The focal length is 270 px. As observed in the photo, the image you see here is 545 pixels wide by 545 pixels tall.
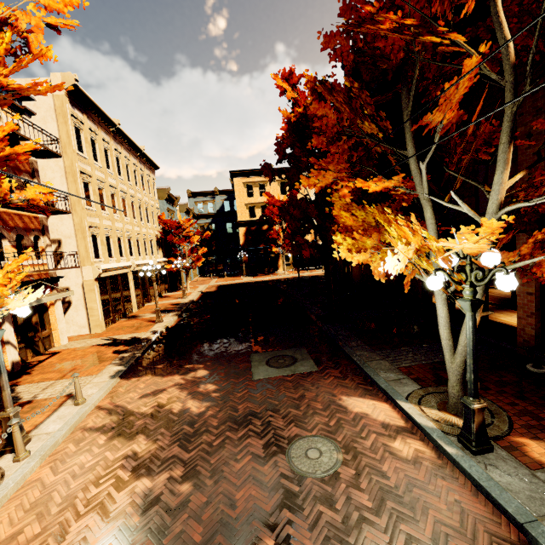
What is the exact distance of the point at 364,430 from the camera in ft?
18.5

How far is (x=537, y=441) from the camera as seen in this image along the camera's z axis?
478 cm

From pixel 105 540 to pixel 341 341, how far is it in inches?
326

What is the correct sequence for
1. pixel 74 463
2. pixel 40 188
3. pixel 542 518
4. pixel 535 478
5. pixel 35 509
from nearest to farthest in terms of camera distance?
1. pixel 542 518
2. pixel 535 478
3. pixel 35 509
4. pixel 74 463
5. pixel 40 188

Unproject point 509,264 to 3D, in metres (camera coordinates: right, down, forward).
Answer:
(4.09, -0.14, 4.70)

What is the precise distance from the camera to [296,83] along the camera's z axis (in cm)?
1070

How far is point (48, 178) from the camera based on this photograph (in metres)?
14.4

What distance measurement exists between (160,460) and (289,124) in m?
11.6

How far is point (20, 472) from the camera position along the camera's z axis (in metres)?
5.20

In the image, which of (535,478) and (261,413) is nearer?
(535,478)

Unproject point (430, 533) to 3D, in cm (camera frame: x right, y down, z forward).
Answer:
(208, 344, 359)

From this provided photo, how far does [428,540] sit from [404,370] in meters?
4.61

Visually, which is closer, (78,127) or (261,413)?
(261,413)

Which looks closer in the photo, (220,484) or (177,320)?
(220,484)

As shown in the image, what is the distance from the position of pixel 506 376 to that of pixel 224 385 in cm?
748

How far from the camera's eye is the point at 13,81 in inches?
161

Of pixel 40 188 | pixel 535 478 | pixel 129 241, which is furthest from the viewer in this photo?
pixel 129 241

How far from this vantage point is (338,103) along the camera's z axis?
613 cm

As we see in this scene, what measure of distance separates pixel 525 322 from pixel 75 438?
12061 millimetres

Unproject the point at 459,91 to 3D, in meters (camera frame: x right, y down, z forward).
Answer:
(2.76, -2.67, 4.02)

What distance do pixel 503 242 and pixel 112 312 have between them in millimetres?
18890

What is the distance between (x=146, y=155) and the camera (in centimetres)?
2503

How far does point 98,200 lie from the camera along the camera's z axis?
16484 millimetres
